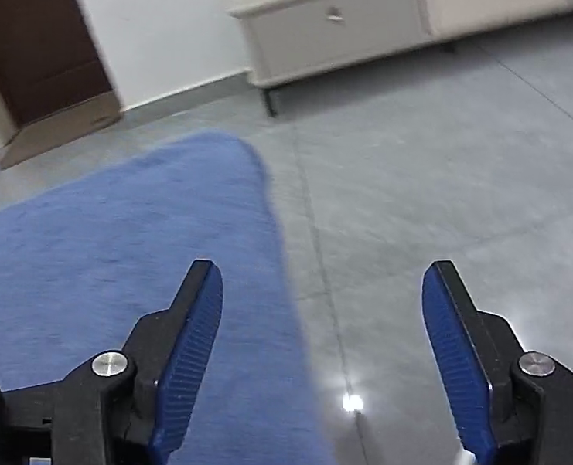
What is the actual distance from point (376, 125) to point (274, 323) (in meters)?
1.177

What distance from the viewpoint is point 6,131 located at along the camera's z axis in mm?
2448

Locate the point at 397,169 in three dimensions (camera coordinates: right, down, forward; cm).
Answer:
(29.0, -16.2, 122.3)

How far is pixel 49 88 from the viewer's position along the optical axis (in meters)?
2.428

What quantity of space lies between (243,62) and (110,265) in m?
1.532

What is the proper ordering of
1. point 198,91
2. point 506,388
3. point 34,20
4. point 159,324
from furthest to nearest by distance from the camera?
point 34,20
point 198,91
point 159,324
point 506,388

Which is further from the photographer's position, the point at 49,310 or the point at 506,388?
the point at 49,310

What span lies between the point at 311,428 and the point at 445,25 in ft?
5.152

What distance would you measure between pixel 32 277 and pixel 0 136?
7.981 feet

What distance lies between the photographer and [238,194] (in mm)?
482

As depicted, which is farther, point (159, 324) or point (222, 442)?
point (222, 442)

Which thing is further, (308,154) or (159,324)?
(308,154)

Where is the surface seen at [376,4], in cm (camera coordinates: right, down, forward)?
(29.7, -75.1, 143.2)

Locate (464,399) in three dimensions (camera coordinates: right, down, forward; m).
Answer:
(0.034, 0.034, 0.086)

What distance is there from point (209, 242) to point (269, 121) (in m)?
1.262

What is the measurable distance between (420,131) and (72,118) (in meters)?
1.869

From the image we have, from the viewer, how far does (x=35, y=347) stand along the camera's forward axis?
39.0cm

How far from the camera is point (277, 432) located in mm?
277

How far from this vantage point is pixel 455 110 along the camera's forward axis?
1362mm

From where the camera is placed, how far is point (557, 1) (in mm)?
1437

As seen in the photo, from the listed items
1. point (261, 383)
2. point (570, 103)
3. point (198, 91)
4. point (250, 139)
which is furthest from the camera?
point (198, 91)

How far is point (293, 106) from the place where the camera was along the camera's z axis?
1.666m

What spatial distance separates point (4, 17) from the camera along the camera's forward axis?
7.004 feet
